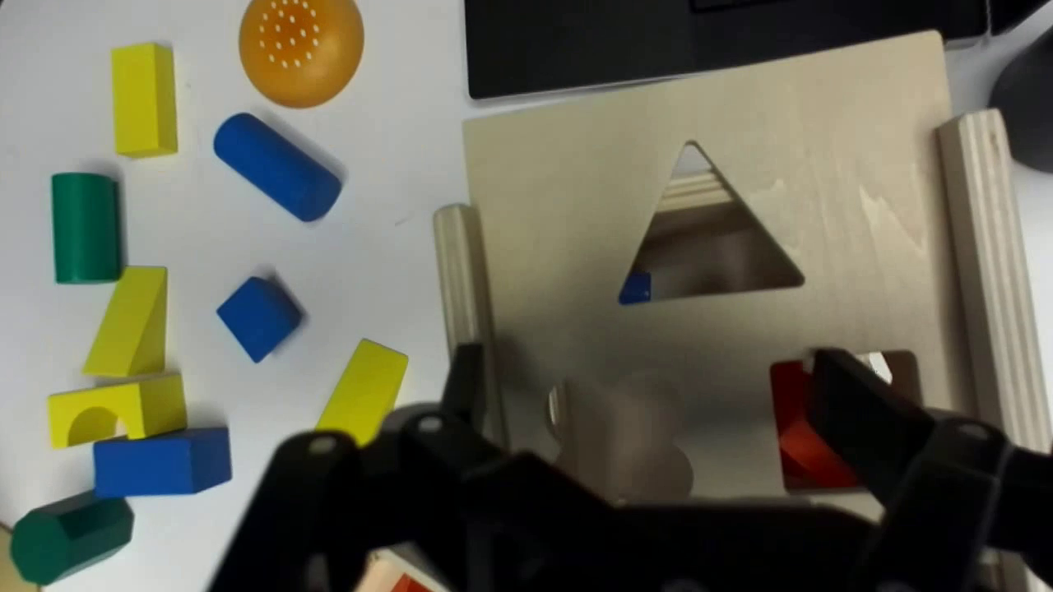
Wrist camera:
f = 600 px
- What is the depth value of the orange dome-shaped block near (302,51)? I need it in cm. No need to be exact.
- 31 centimetres
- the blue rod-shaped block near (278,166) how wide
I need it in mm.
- 29 millimetres
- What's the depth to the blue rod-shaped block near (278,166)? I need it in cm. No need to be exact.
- 30 centimetres
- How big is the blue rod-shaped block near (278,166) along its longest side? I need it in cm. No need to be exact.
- 7 centimetres
